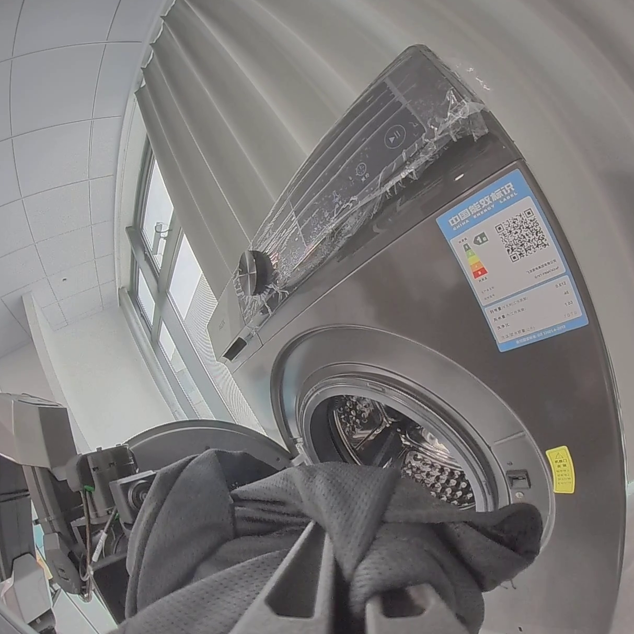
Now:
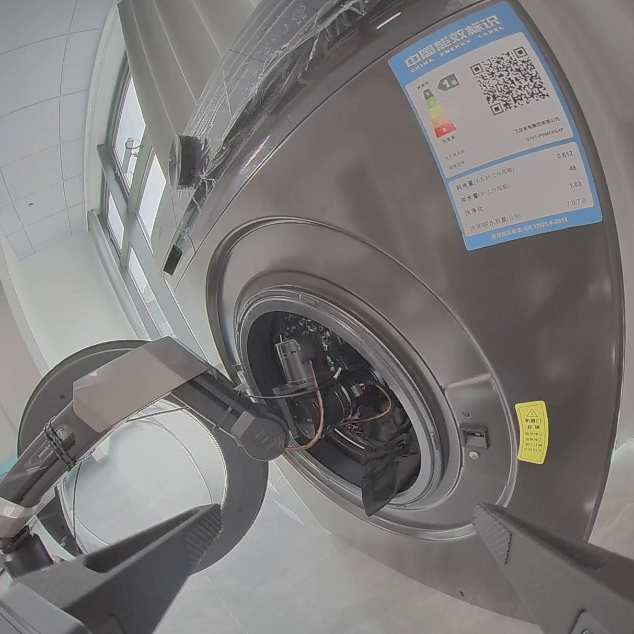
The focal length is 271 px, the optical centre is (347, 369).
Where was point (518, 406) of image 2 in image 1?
[548, 452]
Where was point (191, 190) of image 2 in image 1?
[263, 297]
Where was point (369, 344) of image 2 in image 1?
[427, 418]
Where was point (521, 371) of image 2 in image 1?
[546, 428]
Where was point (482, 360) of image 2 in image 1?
[518, 423]
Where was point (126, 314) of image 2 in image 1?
[156, 382]
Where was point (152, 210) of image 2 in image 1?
[183, 289]
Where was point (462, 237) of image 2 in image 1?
[496, 343]
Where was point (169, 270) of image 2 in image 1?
[229, 356]
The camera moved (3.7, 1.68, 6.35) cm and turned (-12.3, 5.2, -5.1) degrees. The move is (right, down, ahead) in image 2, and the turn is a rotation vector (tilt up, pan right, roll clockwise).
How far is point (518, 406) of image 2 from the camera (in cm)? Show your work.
In image 1: (548, 452)
Lens distortion: too large to triangulate
Depth: about 15.3 cm
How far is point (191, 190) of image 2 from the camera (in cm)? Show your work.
In image 1: (263, 297)
Lens distortion: too large to triangulate
Depth: about 22.7 cm
